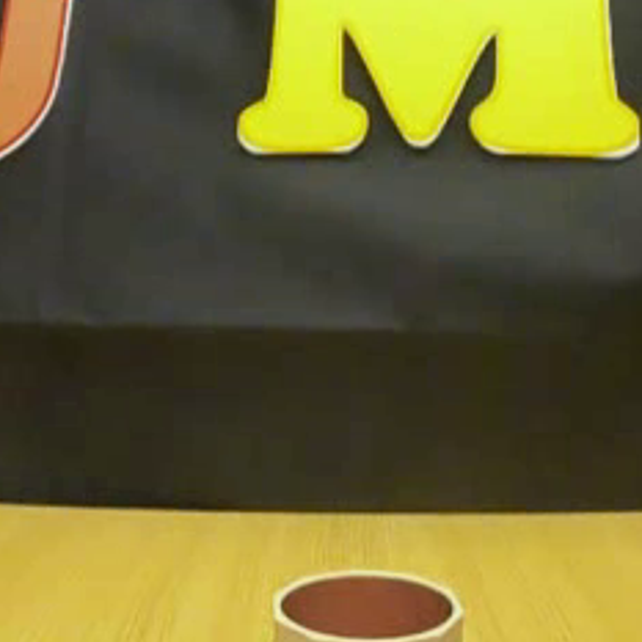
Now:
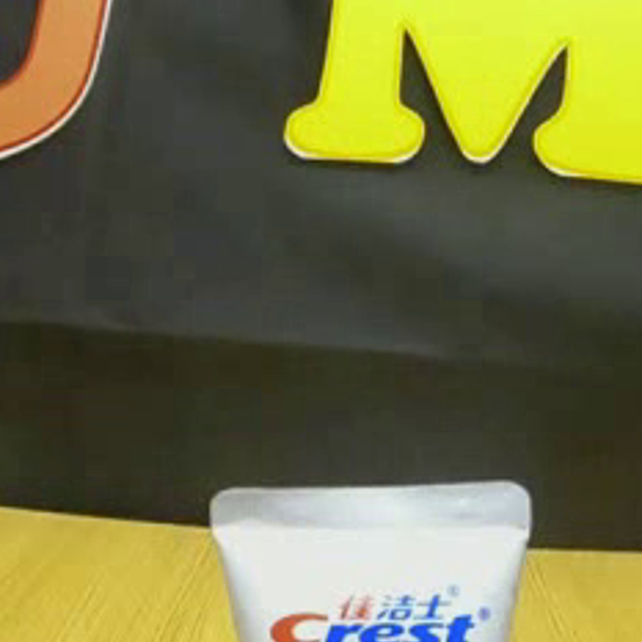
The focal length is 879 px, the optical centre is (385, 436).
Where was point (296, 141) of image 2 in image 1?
[248, 138]
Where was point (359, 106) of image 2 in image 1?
[305, 101]
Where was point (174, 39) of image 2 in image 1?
[130, 50]
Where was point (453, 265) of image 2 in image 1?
[402, 244]
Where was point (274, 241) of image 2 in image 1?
[232, 232]
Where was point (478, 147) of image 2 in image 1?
[418, 132]
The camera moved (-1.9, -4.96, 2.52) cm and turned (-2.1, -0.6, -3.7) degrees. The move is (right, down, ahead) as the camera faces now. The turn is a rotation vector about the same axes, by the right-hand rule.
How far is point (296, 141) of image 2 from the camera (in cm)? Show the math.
Match in image 1: (248, 138)
Lens distortion: too large to triangulate
Estimated depth ≈ 63.4 cm
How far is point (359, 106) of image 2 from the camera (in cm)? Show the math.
Match in image 1: (305, 101)
Lens distortion: too large to triangulate
Estimated depth ≈ 62.9 cm
